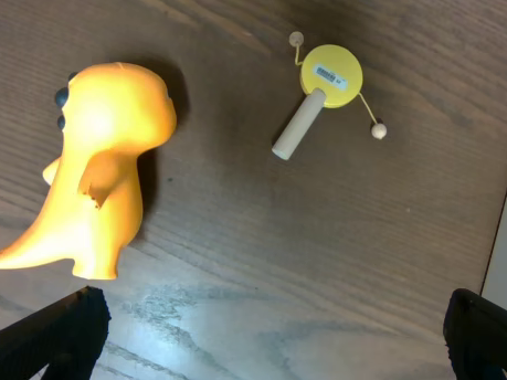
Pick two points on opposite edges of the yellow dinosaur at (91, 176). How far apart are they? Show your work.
Real size ≈ 13.1 cm
Endpoints: (51, 261), (143, 67)
Apparent size = √((143 - 51)² + (261 - 67)²) = 215 px
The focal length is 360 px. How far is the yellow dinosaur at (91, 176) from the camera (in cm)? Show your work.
Distance from the camera = focal length · real size / apparent size = 360 · 13.1 / 215 = 21.9 cm
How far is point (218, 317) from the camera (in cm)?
27.5
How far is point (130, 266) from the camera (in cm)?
27.0
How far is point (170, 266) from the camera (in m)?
0.273
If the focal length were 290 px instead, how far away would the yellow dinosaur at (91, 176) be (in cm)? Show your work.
Distance from the camera = focal length · real size / apparent size = 290 · 13.1 / 215 = 17.7 cm
